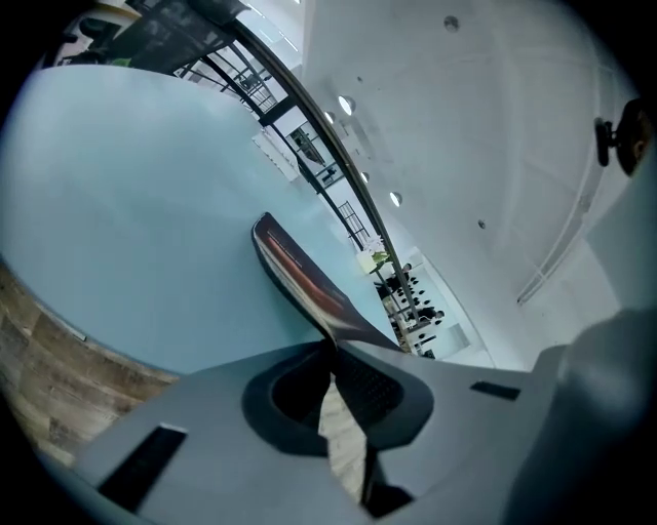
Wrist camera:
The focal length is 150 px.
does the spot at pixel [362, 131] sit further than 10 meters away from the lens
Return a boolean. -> False
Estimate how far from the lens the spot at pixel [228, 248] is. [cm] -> The depth is 11.8 centimeters.
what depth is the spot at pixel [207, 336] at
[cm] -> It's roughly 7.1 centimeters from the lens.
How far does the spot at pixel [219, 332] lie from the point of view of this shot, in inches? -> 3.1 inches.
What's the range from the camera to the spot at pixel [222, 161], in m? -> I'd estimate 0.162 meters.
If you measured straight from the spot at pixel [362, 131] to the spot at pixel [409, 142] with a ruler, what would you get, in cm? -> Roughly 221.1 centimeters in a straight line.
